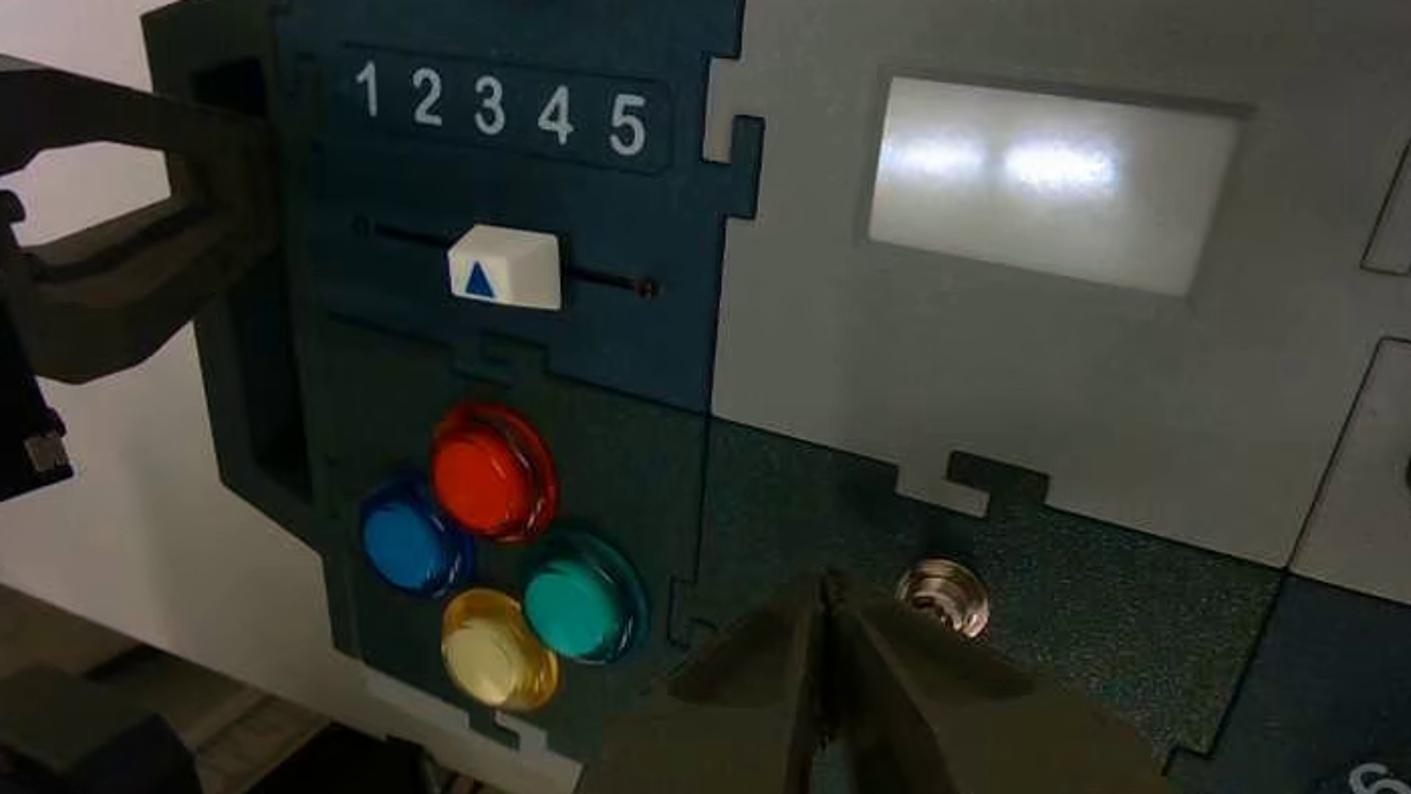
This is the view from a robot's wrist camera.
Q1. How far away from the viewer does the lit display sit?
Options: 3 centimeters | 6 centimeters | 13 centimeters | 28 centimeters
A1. 13 centimeters

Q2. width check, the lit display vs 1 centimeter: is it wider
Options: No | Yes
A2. Yes

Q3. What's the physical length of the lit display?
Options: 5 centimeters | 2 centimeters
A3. 5 centimeters

